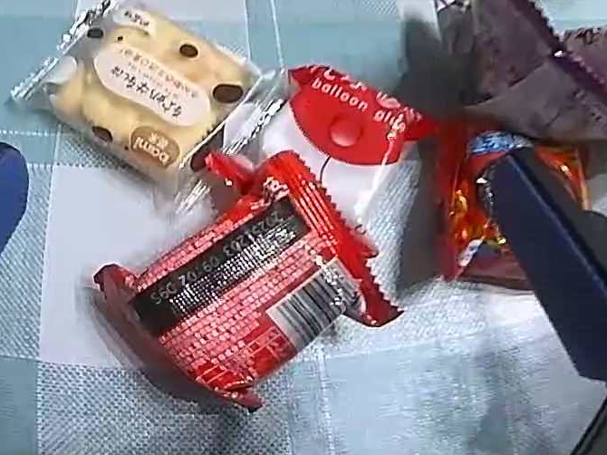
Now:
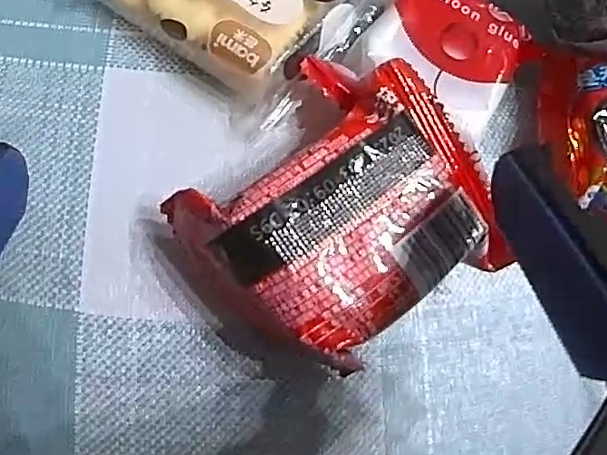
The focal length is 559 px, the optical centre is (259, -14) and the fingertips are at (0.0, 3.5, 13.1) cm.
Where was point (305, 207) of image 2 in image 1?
[195, 278]
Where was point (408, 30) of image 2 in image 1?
[299, 123]
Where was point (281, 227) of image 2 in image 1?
[175, 293]
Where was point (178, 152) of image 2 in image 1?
[112, 232]
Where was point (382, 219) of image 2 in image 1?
[260, 286]
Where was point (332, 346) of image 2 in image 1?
[220, 386]
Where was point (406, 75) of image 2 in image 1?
[293, 165]
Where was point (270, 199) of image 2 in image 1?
[167, 272]
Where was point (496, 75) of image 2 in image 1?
[380, 157]
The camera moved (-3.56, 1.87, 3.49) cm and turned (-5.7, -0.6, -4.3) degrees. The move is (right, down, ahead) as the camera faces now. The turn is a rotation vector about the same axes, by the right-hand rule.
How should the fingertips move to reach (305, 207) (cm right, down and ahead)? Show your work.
Match in image 1: (195, 278)
Lens distortion: too large to triangulate
Estimated depth ≈ 12.9 cm
Right of the camera ≈ 1.1 cm
Down from the camera ≈ 5.4 cm
From the fingertips = (right, down, depth) − fingertips = (1.1, 5.4, 12.9) − (0.0, 3.5, 13.1) = (1.1, 1.9, -0.2) cm
Between the fingers? no
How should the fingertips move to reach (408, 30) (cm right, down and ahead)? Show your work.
Match in image 1: (299, 123)
Lens distortion: small
Without the rotation = (299, 123) rotated by (5.7, 0.6, 4.3) degrees = (296, 68)
Parallax in x = 296 − 408 = -112 px
Pixels from centre = 296 − 259 = 37 px
Depth = (focal length × move right − pixels from centre × move ahead) / parallax = (559 × (-3.56) − 37 × 3.49) / (-112) = (-1990.04 − 129.13) / (-112) = -2119.17 / (-112) = 18.9 cm
Right of the camera ≈ 5.2 cm
Down from the camera ≈ 1.5 cm
From the fingertips = (right, down, depth) − fingertips = (5.2, 1.5, 18.9) − (0.0, 3.5, 13.1) = (5.2, -2.0, 5.8) cm
Between the fingers? no
